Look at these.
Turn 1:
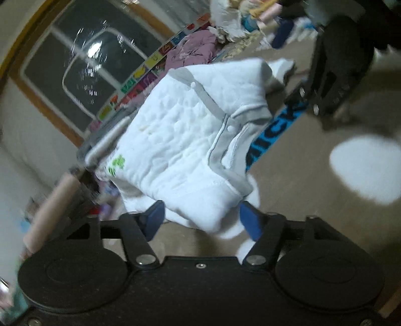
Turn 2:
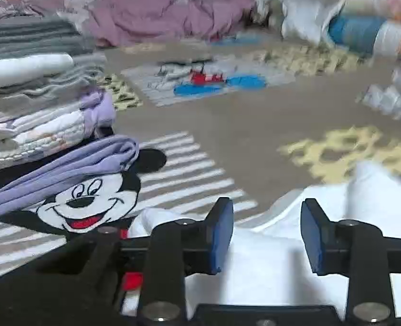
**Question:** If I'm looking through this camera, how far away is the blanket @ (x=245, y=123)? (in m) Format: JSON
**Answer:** {"answer_m": 0.499}

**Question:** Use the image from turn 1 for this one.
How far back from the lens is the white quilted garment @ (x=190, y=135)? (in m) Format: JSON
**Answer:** {"answer_m": 0.233}

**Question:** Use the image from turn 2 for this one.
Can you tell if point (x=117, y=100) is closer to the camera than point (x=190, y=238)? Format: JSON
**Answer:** {"answer": false}

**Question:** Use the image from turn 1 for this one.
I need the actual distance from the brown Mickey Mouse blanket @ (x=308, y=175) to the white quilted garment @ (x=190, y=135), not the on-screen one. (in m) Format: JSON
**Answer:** {"answer_m": 0.148}

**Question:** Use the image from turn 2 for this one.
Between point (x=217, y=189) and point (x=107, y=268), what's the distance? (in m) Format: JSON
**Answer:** {"answer_m": 0.265}

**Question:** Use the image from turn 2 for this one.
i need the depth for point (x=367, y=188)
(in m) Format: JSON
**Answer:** {"answer_m": 0.236}

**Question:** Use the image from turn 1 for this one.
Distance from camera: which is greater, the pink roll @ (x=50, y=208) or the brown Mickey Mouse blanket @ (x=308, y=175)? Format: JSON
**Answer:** {"answer": "pink roll"}

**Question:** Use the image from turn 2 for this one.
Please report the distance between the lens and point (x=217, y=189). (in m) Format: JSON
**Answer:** {"answer_m": 0.346}

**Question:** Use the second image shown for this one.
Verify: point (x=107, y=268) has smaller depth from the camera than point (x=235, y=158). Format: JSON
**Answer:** {"answer": true}

